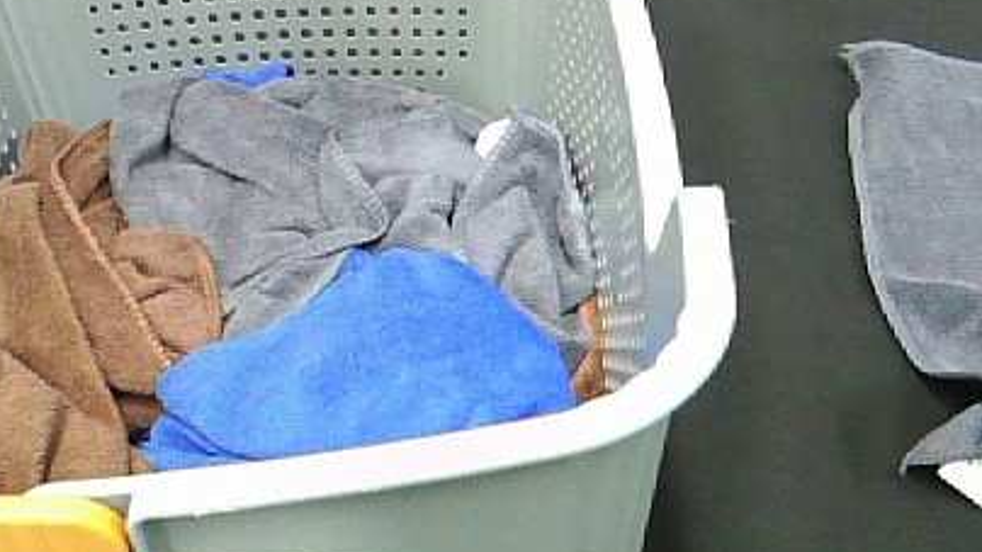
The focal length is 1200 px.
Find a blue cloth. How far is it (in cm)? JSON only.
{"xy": [365, 351], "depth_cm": 41.3}
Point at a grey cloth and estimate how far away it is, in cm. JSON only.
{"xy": [331, 178], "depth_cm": 48.2}
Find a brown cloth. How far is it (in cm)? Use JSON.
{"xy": [40, 334], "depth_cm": 42.3}
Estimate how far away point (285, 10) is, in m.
0.542
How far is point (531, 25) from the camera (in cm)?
51.6
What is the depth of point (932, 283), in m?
0.499
